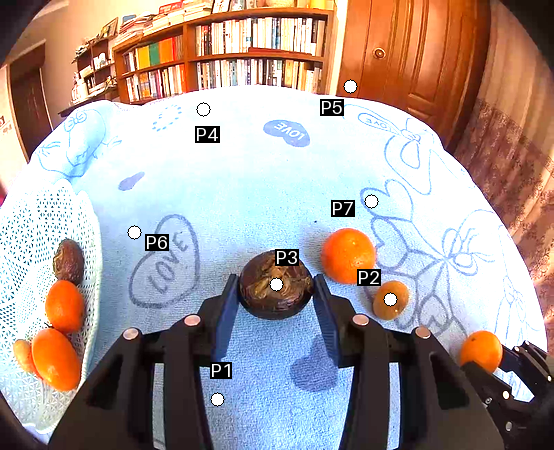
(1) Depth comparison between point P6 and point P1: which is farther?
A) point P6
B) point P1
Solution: A
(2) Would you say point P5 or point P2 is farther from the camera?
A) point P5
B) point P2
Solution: A
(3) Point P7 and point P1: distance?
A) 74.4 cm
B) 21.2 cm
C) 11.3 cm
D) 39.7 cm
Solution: B
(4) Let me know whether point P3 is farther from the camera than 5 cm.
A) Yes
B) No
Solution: A
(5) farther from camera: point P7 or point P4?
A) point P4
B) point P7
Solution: A
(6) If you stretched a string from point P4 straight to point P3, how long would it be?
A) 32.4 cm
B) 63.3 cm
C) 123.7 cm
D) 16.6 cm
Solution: A
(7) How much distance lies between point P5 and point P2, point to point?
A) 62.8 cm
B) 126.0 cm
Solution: B
